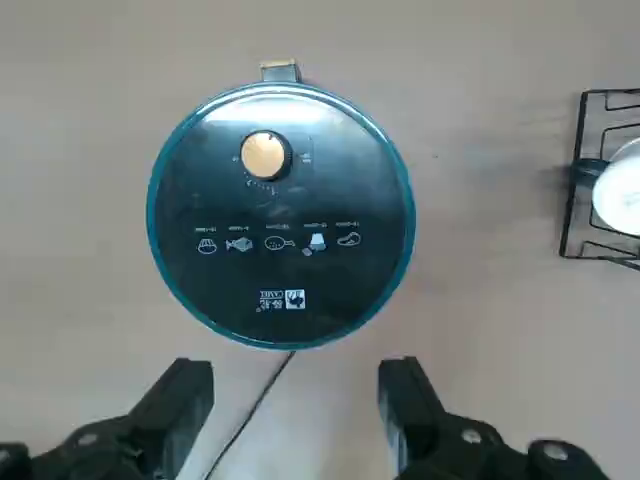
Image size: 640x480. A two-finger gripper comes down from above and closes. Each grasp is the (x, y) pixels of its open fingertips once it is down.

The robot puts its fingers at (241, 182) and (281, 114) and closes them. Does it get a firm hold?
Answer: Yes

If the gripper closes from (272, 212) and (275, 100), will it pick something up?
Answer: Yes

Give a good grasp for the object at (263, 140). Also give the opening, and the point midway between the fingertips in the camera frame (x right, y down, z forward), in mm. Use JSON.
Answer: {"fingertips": [[268, 195], [271, 119]], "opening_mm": 55, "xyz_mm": [-39, -63, 282]}

